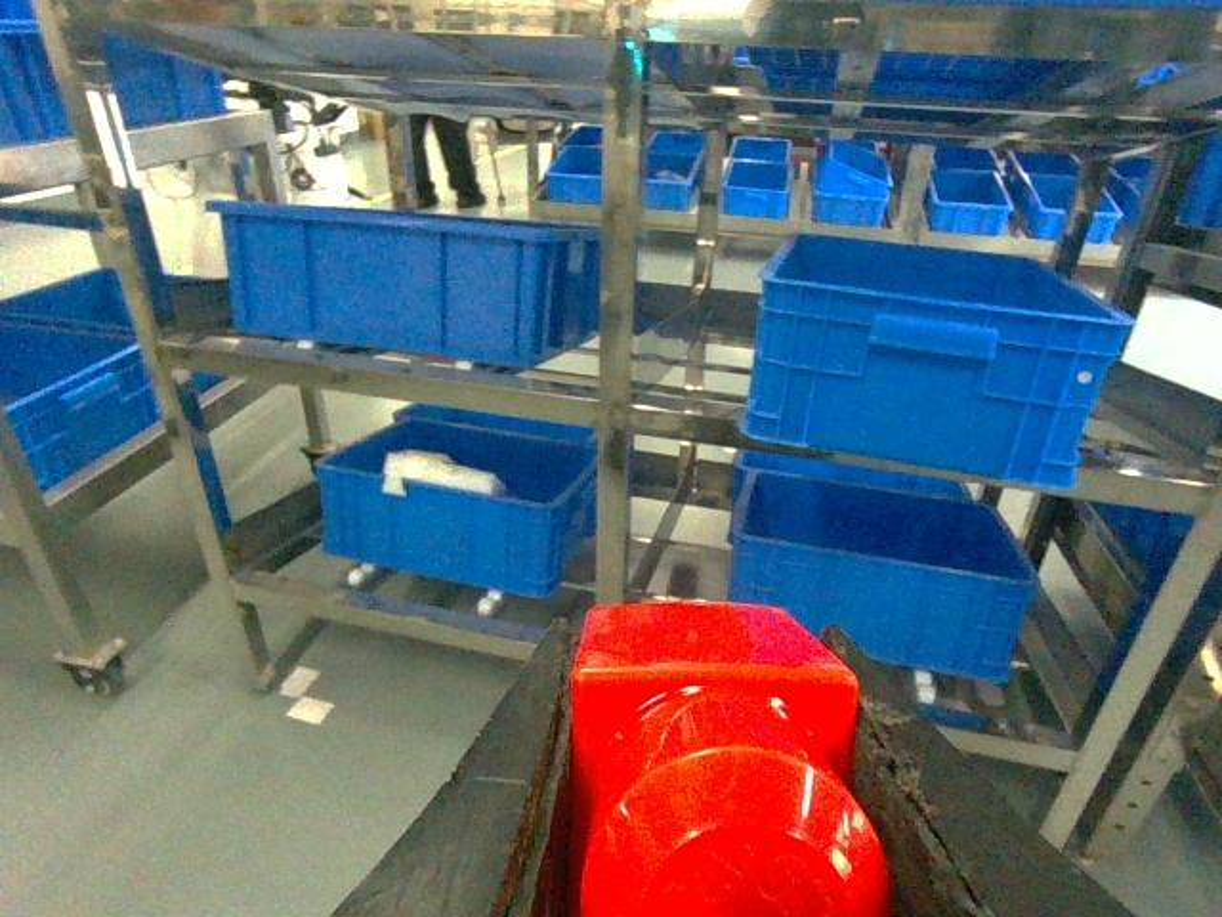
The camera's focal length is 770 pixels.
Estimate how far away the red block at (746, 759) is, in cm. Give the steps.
Actual size ≈ 3.0 cm
Edges: (573, 759), (850, 759)
Apparent size = 850 - 573 = 277 px
Distance from the camera = focal length * actual size / apparent size = 770 * 3.0 / 277 = 8.3 cm
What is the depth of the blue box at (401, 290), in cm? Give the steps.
Actual size ≈ 17.1 cm
Edges: (398, 348), (407, 215)
Apparent size = sqrt((407 - 398)^2 + (348 - 215)^2) = 133 px
Distance from the camera = focal length * actual size / apparent size = 770 * 17.1 / 133 = 99.0 cm
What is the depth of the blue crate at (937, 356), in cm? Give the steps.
Actual size ≈ 30.6 cm
Edges: (759, 330), (1103, 382)
Apparent size = sqrt((1103 - 759)^2 + (382 - 330)^2) = 348 px
Distance from the camera = focal length * actual size / apparent size = 770 * 30.6 / 348 = 67.7 cm
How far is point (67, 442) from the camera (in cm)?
126.9
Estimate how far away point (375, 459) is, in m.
1.420
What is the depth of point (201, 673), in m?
1.438
